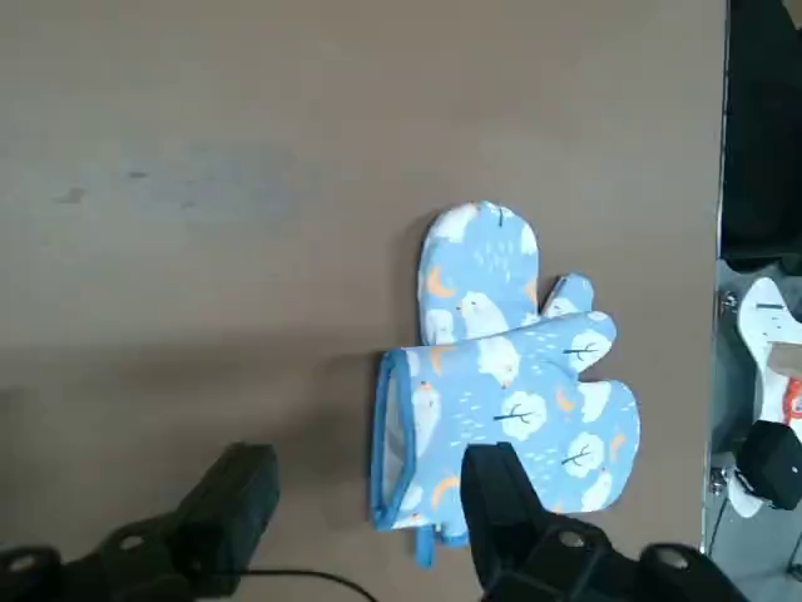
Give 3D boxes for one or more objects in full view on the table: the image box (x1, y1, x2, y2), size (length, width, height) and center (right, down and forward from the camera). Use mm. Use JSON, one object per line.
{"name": "blue oven mitt", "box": [371, 312, 639, 566], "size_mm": [252, 169, 53], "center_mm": [95, 102, 381]}

